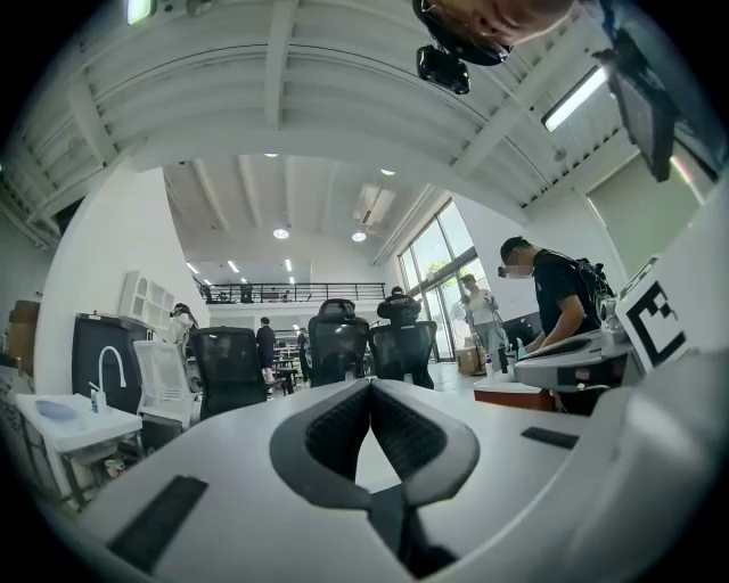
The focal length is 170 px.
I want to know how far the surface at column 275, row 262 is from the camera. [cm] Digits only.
548.8
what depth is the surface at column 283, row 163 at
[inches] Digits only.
147.0
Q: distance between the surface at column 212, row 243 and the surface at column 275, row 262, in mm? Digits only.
2478
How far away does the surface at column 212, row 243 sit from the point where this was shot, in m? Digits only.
4.752
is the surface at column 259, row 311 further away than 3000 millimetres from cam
yes
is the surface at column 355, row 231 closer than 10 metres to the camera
yes
